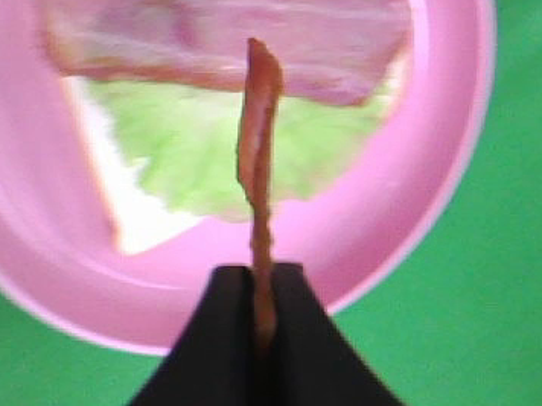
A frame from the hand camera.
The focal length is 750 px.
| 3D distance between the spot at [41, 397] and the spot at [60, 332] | 0.027 m. |
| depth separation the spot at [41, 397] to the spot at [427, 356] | 0.061 m. |
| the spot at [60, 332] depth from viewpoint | 0.301 m. |
